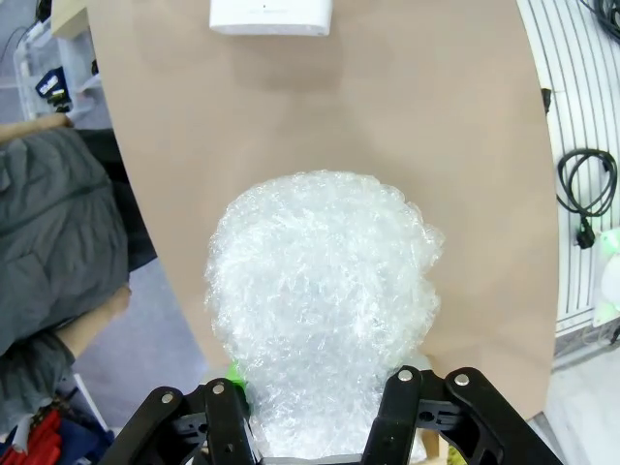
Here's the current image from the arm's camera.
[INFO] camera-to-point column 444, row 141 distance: 16.4 inches
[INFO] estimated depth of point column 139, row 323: 67.9 inches
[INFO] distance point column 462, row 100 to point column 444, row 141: 2.4 inches
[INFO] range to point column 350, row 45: 15.3 inches
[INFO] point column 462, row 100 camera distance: 15.6 inches
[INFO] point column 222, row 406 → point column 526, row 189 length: 18.7 inches
